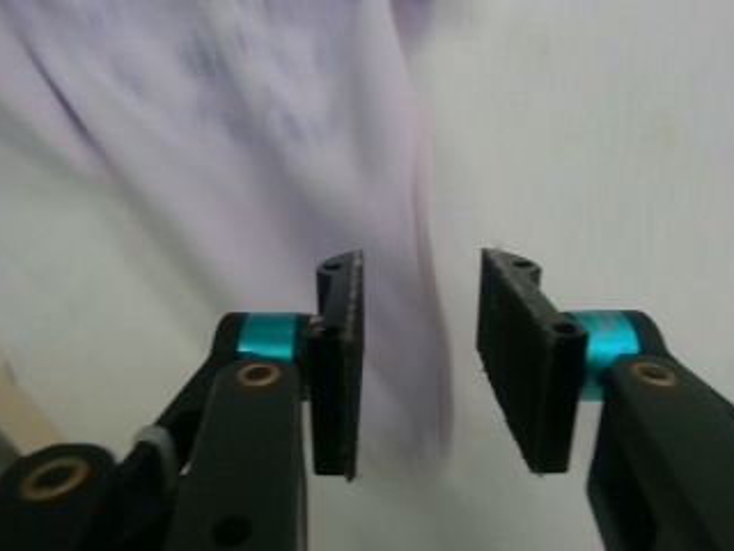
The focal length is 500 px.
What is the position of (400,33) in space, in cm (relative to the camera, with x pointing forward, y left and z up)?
(20.8, -1.4, 10.1)

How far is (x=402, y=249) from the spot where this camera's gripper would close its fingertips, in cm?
4.8

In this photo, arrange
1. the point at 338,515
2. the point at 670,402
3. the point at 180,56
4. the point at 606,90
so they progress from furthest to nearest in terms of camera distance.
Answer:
the point at 180,56 → the point at 606,90 → the point at 338,515 → the point at 670,402

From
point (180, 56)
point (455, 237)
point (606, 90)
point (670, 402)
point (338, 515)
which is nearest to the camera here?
point (670, 402)

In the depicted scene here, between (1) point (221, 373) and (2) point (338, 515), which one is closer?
(1) point (221, 373)

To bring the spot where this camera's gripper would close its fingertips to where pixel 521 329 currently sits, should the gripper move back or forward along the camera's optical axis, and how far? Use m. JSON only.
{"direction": "back", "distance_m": 0.029}

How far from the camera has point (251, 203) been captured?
175mm

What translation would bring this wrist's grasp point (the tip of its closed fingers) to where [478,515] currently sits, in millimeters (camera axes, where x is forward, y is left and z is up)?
(8, -17, -52)

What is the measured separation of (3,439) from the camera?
0.146 metres

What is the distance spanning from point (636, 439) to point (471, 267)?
95 mm

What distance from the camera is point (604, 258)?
0.484 feet

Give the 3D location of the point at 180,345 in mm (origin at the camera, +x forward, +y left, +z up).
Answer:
(153, 57, -21)

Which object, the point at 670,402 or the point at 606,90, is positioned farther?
the point at 606,90

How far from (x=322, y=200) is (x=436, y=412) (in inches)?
3.17

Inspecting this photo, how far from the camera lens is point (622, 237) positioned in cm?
15.0

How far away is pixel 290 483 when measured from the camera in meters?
0.051

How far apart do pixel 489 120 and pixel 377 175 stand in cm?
4.6

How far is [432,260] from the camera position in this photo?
15.5cm

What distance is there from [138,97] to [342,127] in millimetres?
93

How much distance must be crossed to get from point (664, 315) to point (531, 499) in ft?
0.207

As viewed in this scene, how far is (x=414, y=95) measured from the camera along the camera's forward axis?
0.190 metres

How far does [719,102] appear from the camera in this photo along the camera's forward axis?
0.557 ft

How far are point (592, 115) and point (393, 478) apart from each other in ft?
0.454

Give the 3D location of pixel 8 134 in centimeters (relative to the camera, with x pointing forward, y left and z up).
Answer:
(21.1, 15.2, 6.0)

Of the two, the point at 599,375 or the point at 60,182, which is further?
the point at 60,182

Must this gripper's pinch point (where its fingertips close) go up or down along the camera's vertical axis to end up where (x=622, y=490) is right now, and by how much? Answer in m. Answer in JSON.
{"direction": "down", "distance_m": 0.022}

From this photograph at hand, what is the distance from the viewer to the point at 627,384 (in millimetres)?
67
